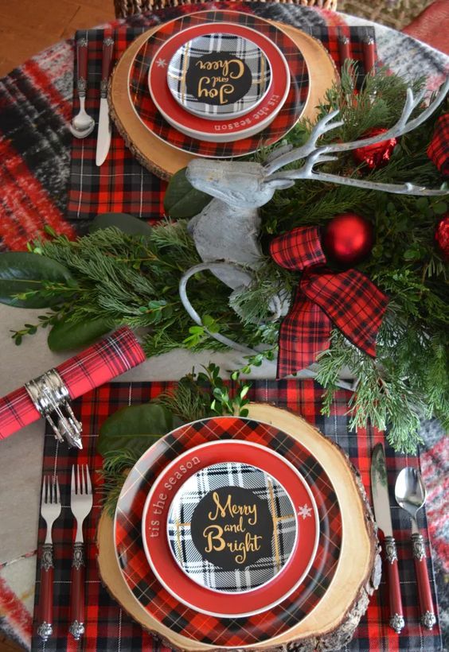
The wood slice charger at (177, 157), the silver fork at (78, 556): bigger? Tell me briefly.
The wood slice charger comes out bigger.

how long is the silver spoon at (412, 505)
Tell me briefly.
Approximately 20.0 cm.

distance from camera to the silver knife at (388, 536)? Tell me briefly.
The camera is 112.5 cm from the silver knife at (388, 536).

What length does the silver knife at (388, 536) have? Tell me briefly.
I'd put the silver knife at (388, 536) at 22.8 cm.

